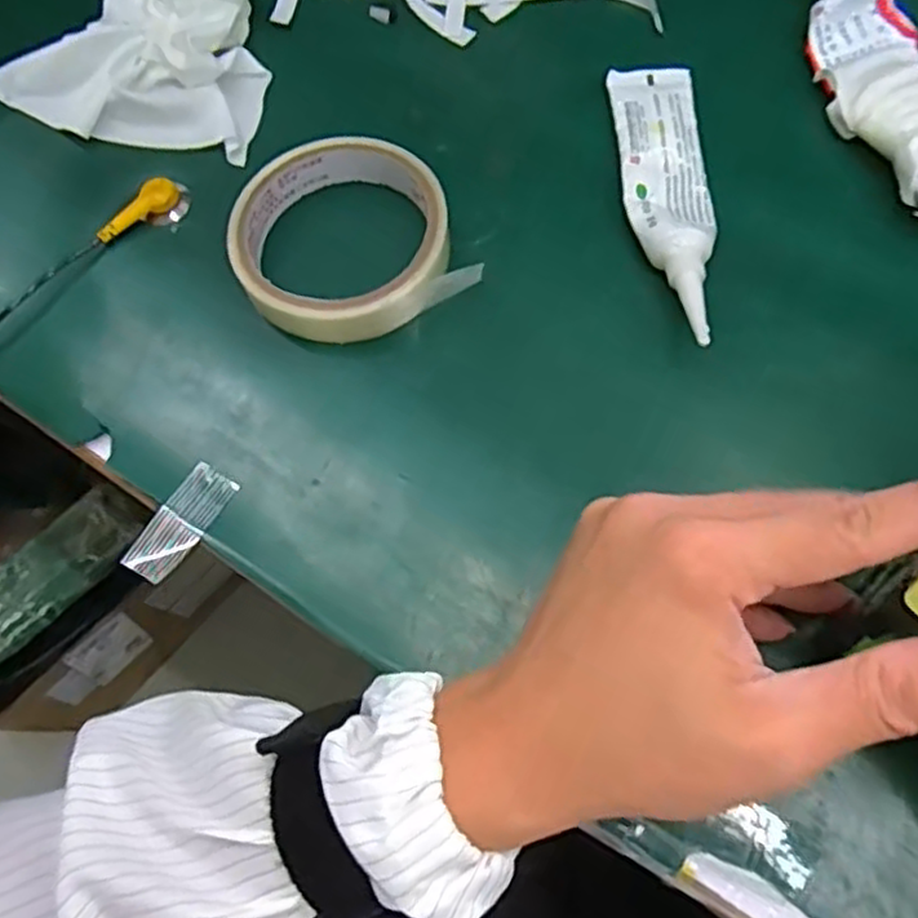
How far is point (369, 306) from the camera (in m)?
0.332
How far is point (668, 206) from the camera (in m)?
0.334
